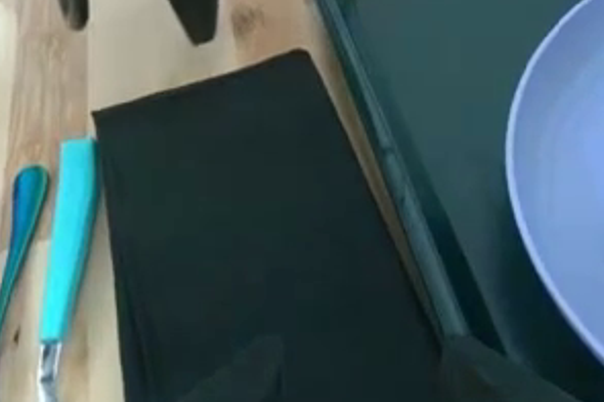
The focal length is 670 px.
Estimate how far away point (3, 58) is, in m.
0.41
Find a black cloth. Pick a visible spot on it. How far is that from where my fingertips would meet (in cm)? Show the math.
Where the fingertips would meet: pixel (362, 363), depth ≈ 10.9 cm
Black cloth: pixel (259, 306), depth ≈ 27.8 cm
Ahead = object depth − fingertip depth = 27.8 − 10.9 = 16.9 cm
Right of the fingertips ≈ -2.7 cm
Down from the fingertips ≈ 0.5 cm
Straight-line distance = √(ahead² + right² + down²) = √(16.9² + (-2.7)² + 0.5²) = 17.1 cm
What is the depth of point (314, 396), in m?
0.25
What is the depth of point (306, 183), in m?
0.31
